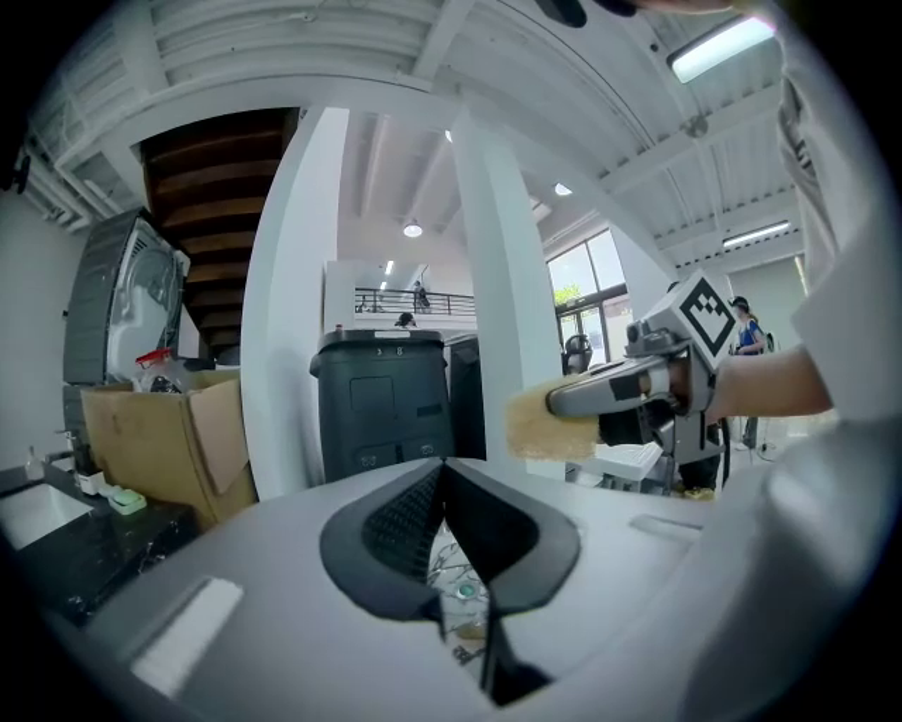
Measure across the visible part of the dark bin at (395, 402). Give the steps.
Physical size ≈ 53.3 cm
Opposite edges: (319, 407), (449, 390)
Size in pixels = √((449 − 319)² + (407 − 390)²) = 131 px
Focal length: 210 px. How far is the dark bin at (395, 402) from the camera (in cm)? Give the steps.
Depth = focal length × physical size / size in pixels = 210 × 53.3 / 131 = 85.4 cm
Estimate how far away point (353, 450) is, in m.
0.708
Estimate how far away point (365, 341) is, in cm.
74.5
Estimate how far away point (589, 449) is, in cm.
16.4
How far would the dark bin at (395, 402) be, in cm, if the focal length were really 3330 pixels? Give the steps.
Depth = focal length × physical size / size in pixels = 3330 × 53.3 / 131 = 1354.9 cm
